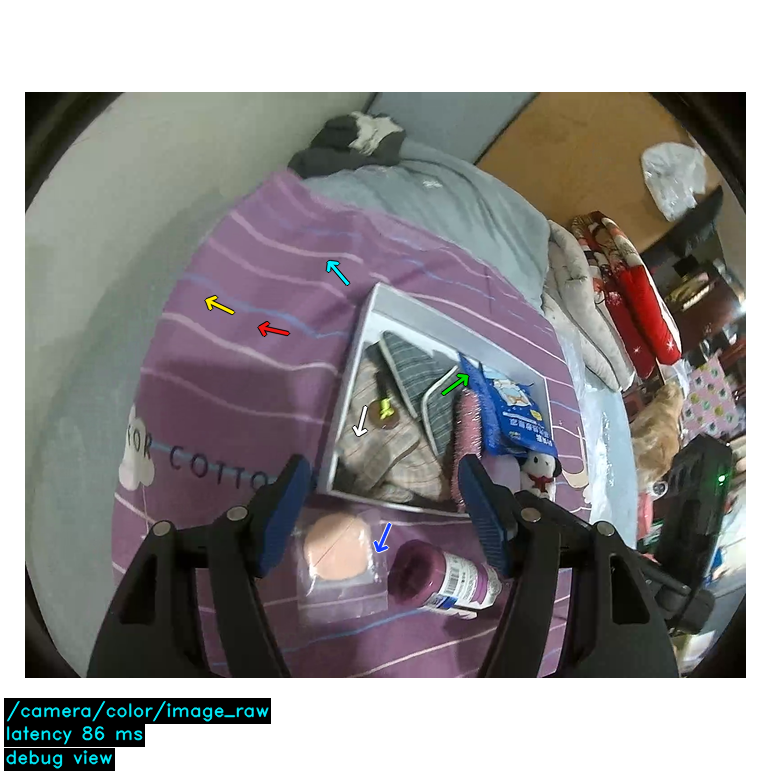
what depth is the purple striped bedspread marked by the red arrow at 7.6 inches
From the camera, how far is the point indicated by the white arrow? 7.1 inches
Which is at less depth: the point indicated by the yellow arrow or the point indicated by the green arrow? the point indicated by the yellow arrow
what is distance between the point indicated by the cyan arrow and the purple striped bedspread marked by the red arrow 3.7 inches
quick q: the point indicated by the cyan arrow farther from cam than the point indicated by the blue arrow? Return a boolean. true
